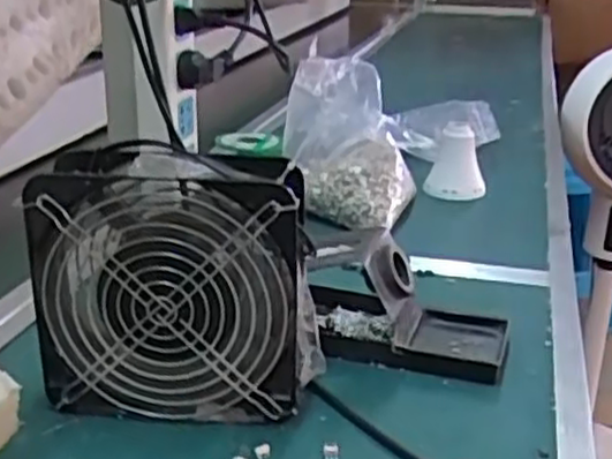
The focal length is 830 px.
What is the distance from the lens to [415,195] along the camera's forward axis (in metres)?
0.851

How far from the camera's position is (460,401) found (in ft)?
1.683

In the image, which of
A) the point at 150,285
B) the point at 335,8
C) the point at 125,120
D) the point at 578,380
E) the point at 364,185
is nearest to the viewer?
the point at 150,285

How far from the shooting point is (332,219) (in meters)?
0.780

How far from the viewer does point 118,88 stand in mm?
668

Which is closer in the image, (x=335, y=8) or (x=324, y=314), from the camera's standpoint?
(x=324, y=314)

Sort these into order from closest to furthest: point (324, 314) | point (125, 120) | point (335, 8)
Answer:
point (324, 314) < point (125, 120) < point (335, 8)

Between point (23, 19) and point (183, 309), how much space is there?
0.580m

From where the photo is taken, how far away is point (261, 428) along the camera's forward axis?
1.559 feet

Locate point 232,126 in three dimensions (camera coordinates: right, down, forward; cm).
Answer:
(-10.7, -14.9, 120.2)

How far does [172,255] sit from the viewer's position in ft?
1.464

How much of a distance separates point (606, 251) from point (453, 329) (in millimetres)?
972

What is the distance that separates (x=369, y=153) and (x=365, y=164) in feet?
0.042

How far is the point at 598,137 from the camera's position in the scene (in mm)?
1293

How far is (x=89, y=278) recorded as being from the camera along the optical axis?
456 mm

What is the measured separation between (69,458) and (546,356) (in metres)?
0.321

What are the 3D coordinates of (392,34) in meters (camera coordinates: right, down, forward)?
(0.242, -0.547, 2.320)

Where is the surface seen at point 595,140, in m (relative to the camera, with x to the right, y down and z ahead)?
(0.452, -0.140, 1.293)

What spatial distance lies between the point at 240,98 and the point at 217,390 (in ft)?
2.396

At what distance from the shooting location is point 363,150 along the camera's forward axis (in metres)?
0.783

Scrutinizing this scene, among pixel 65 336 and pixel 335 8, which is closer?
pixel 65 336

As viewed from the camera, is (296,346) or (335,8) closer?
(296,346)

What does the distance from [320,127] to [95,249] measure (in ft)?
1.406
